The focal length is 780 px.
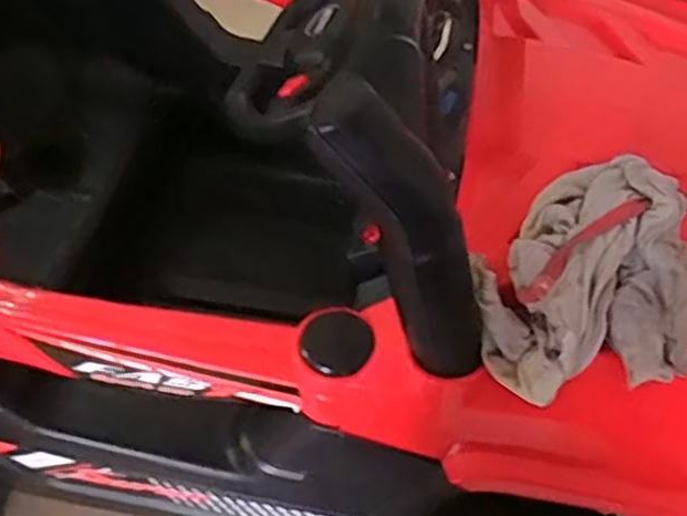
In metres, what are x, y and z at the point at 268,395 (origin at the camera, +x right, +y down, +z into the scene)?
(-0.045, 0.082, 0.467)

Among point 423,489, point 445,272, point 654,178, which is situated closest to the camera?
point 445,272

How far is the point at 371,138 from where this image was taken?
1.057ft

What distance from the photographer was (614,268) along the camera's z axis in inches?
16.50

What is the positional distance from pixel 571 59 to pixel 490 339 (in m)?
0.270

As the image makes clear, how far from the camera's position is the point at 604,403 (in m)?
0.435

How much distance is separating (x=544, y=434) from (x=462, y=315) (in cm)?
10.0

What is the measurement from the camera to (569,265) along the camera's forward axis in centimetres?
41.1

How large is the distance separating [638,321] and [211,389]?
24.9cm

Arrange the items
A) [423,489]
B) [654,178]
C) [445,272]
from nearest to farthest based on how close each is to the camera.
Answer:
[445,272], [654,178], [423,489]

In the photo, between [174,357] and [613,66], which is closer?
[174,357]

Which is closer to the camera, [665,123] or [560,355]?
[560,355]

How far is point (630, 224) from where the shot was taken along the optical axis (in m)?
0.415

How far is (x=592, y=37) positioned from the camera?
0.592m

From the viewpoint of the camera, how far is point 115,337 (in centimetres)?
46.4

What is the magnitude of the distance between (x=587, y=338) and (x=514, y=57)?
271 millimetres

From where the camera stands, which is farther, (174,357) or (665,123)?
(665,123)

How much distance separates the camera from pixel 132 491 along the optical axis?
576 mm

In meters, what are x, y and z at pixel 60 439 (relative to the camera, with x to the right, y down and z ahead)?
(-0.197, 0.126, 0.549)

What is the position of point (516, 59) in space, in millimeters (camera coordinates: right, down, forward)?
(131, -150, 584)

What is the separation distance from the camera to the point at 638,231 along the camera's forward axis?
41.9cm

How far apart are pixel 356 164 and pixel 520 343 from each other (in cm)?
14.8

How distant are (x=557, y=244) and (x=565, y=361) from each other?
0.072 meters
